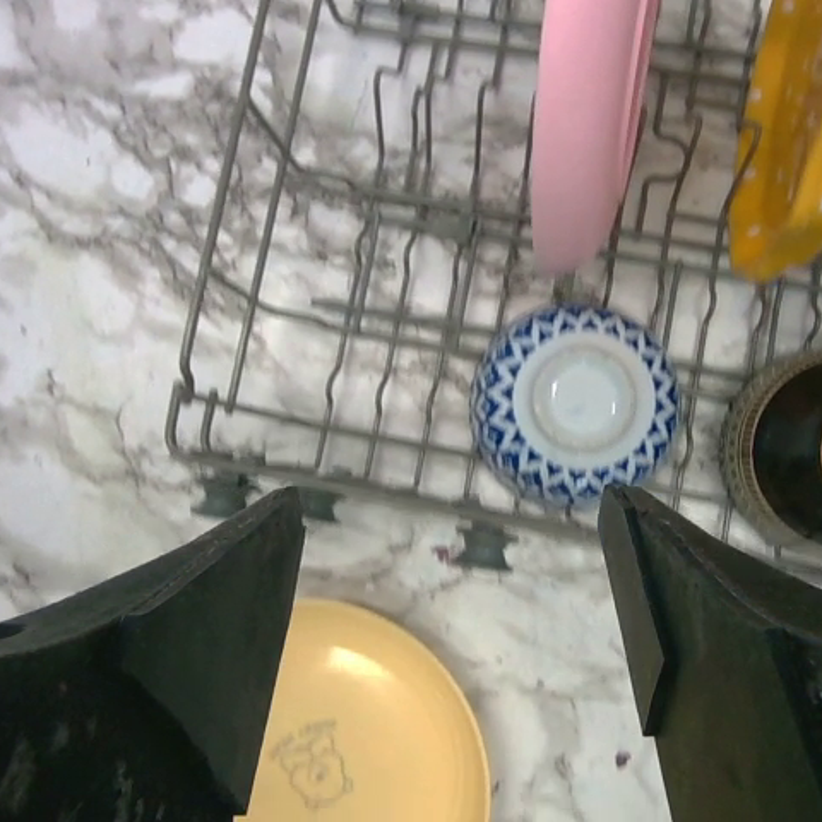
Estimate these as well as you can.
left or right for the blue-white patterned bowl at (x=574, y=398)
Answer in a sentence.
It's right for the blue-white patterned bowl at (x=574, y=398).
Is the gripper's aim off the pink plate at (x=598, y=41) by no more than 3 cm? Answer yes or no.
No.
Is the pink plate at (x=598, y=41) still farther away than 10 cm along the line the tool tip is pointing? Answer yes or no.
Yes.
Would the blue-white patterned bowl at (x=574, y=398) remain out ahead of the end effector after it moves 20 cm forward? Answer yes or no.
No.
